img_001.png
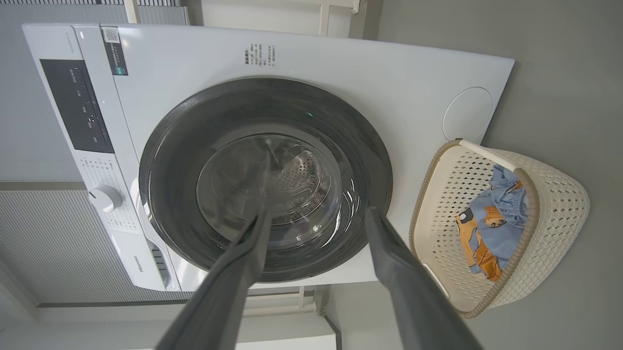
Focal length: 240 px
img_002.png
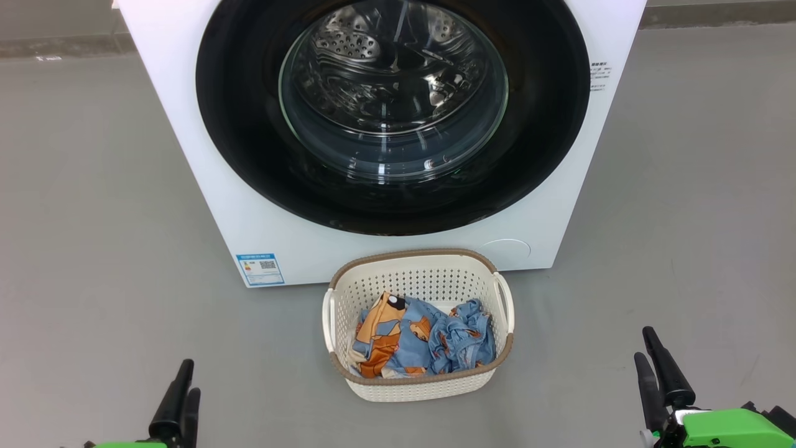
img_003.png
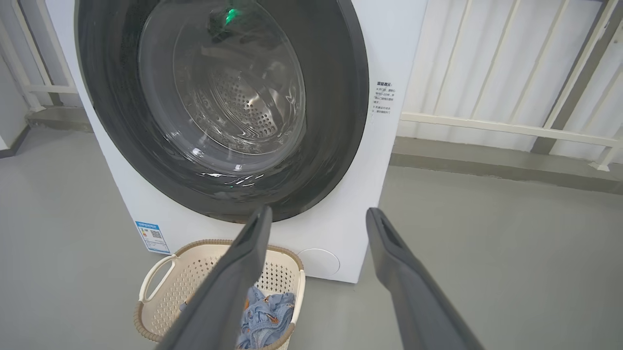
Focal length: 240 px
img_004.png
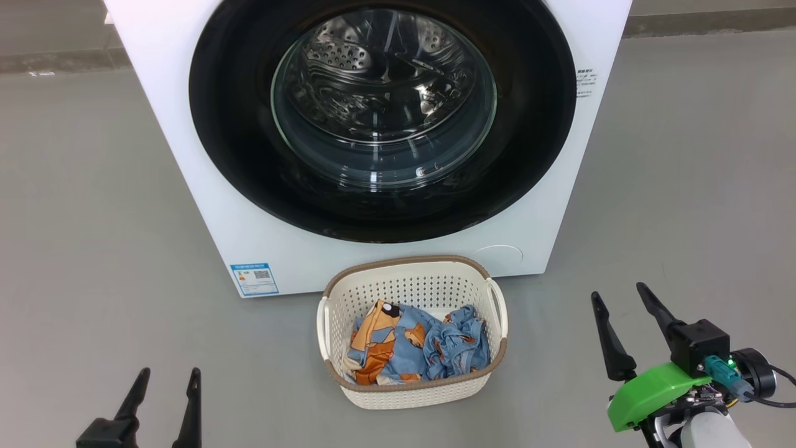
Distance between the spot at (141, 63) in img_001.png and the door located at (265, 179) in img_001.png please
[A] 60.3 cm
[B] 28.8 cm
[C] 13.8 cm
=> [B] 28.8 cm
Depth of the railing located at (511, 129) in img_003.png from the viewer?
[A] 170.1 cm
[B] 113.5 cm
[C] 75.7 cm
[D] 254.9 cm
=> [B] 113.5 cm
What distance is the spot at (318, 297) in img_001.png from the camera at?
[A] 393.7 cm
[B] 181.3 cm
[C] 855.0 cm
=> [B] 181.3 cm
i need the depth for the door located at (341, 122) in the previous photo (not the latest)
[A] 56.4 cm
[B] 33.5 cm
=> [B] 33.5 cm
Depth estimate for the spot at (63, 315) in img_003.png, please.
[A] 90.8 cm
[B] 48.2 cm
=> [B] 48.2 cm
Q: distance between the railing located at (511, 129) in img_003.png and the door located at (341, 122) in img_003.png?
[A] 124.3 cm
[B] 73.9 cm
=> [A] 124.3 cm
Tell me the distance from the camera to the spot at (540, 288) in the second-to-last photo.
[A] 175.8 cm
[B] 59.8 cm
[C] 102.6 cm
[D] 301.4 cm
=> [B] 59.8 cm
